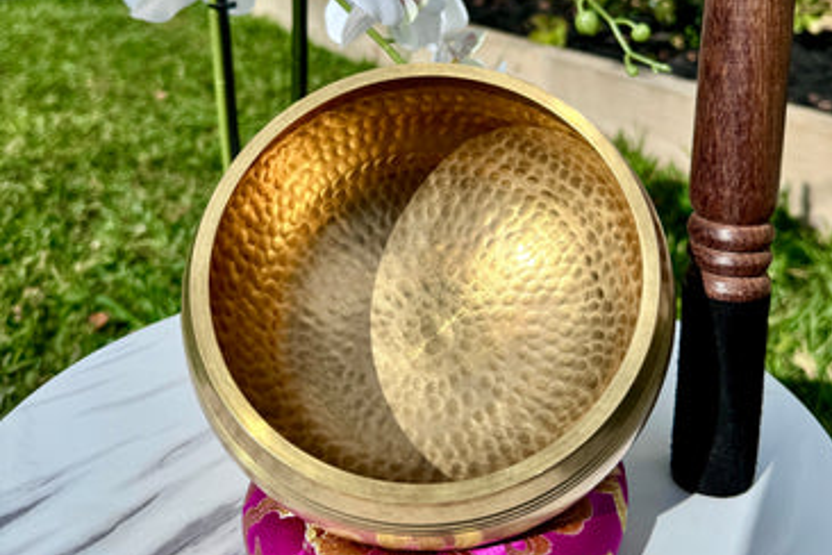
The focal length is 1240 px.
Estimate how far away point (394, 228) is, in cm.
41.7
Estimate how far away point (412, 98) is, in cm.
41.4
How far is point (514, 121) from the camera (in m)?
0.410
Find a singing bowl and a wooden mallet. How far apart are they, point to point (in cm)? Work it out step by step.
Singing bowl: pixel (428, 308), depth ≈ 40.5 cm
Wooden mallet: pixel (730, 212), depth ≈ 39.6 cm
Gap across the image ≈ 10.2 cm
Depth gap = 40.5 − 39.6 = 0.9 cm
Straight-line distance = √(gap across the image² + depth gap²) = √(10.2² + 0.9²) = 10.2 cm
